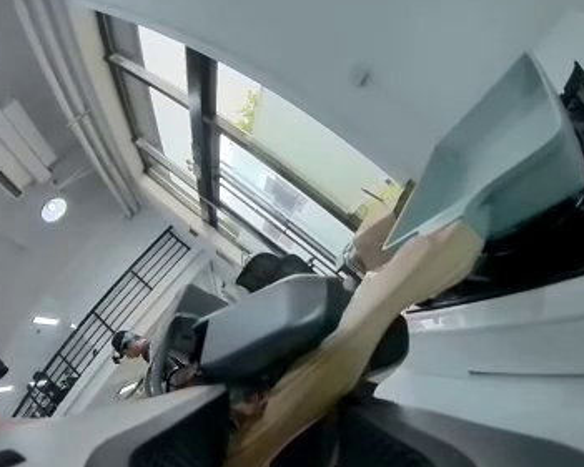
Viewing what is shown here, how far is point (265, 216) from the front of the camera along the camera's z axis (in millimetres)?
3207

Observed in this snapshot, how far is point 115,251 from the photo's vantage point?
507.4 centimetres

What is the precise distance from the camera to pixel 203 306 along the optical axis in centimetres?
16.8

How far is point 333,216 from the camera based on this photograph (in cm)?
242.4

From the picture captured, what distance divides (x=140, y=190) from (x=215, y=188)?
256.7 centimetres

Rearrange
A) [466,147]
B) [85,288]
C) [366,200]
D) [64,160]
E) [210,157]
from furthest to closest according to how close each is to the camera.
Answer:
[85,288], [64,160], [210,157], [366,200], [466,147]

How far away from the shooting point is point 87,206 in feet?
15.953

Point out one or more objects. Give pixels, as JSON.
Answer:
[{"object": "pan", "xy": [508, 160]}]

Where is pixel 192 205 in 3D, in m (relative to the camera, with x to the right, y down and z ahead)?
(-1.945, -0.582, 4.740)

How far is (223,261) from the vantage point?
510.3 cm

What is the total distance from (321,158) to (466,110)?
4.027ft

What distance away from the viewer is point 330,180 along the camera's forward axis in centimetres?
219.6

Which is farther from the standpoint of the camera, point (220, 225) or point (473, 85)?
point (220, 225)

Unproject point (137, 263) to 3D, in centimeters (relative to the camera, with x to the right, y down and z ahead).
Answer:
(-352.6, 61.6, 514.0)

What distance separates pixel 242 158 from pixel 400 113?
6.268 feet

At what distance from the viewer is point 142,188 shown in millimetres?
4875

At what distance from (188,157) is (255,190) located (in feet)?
4.045

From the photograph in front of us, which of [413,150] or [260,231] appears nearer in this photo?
[413,150]
